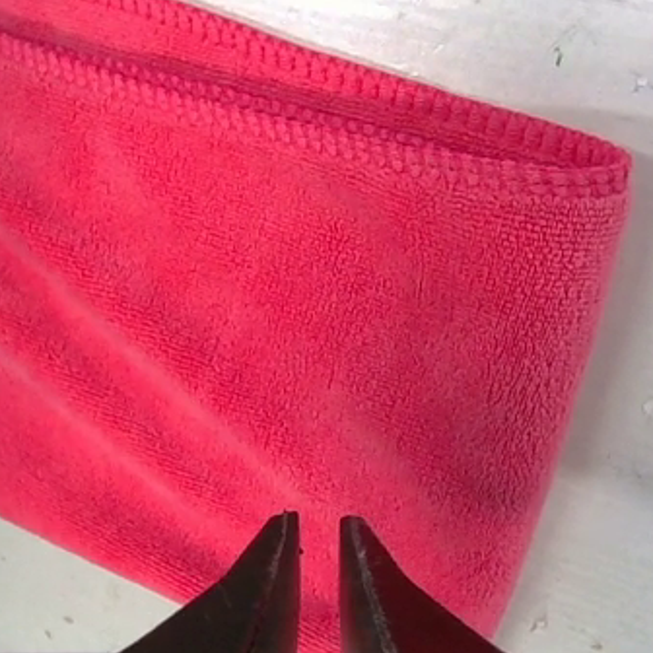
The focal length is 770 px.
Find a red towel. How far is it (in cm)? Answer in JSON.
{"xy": [156, 273], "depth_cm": 19.8}
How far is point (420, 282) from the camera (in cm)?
16.7
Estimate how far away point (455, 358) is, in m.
0.170
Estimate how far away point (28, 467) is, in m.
0.236
